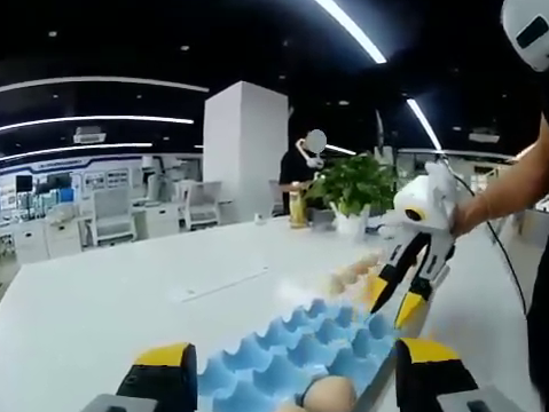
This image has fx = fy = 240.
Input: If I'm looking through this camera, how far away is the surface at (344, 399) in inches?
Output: 5.5 in from the camera.
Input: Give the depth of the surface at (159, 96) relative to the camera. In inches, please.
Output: It's about 147.7 in away.
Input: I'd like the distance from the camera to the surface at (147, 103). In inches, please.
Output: Looks like 153.0 in.
